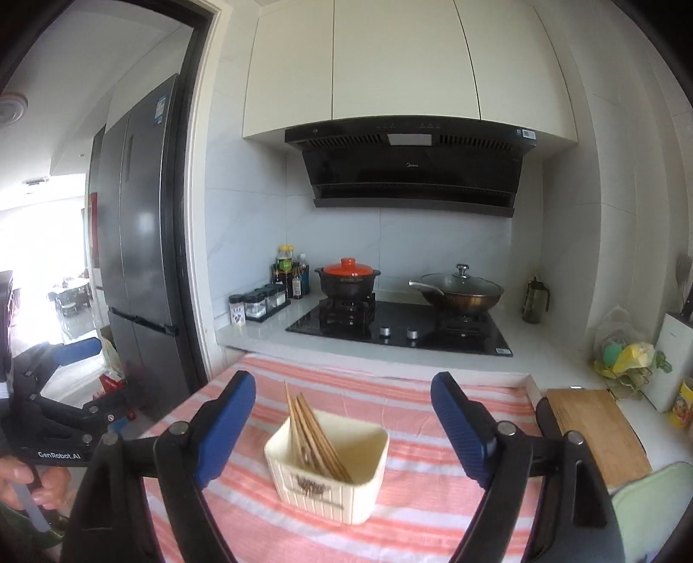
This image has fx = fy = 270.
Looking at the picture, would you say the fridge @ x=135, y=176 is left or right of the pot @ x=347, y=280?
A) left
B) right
A) left
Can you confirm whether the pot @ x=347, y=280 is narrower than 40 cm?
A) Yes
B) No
A) Yes
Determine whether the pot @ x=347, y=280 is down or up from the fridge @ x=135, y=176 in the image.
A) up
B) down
B) down
